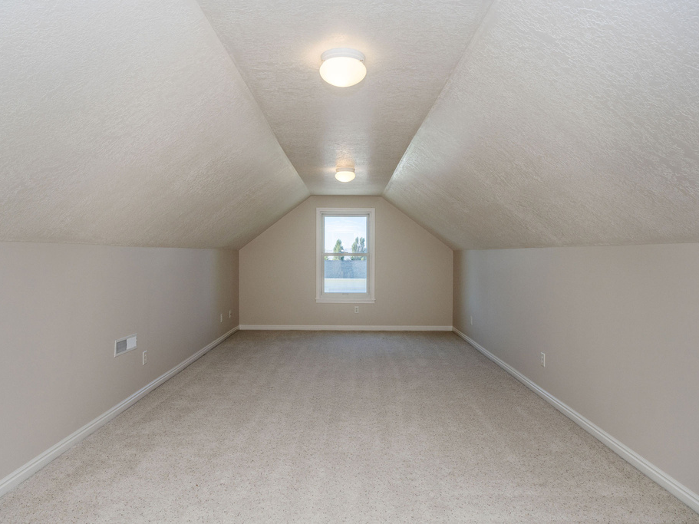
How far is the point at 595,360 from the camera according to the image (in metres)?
3.04

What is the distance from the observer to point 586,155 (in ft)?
6.92

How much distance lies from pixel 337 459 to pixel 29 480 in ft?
5.39

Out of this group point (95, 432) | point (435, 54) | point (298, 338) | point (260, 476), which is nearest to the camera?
point (435, 54)

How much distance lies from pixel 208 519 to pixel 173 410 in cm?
163

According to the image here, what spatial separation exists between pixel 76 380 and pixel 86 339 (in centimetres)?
27

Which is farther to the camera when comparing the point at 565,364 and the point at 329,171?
the point at 329,171

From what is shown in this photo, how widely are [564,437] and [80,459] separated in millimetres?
3005

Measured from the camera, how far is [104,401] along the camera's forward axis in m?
3.23

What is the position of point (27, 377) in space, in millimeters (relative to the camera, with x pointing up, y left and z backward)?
(-626, 1752, -2454)

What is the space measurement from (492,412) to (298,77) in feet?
9.12

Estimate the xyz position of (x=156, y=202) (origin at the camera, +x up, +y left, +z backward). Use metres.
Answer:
(0.42, 1.35, -3.18)

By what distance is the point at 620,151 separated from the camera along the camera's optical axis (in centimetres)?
191

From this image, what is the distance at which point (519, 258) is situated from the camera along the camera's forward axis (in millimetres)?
4432

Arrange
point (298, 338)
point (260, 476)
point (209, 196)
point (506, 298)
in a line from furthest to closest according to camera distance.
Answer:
1. point (298, 338)
2. point (506, 298)
3. point (209, 196)
4. point (260, 476)

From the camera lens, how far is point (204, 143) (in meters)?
2.82

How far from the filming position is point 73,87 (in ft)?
5.43

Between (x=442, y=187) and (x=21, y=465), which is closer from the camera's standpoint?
(x=21, y=465)

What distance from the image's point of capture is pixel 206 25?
5.99ft

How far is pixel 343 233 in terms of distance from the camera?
7.45 metres

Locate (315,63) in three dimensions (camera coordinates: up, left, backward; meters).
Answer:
(0.97, 0.16, -2.21)

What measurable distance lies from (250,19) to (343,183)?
415cm

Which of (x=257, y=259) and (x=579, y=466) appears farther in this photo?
(x=257, y=259)
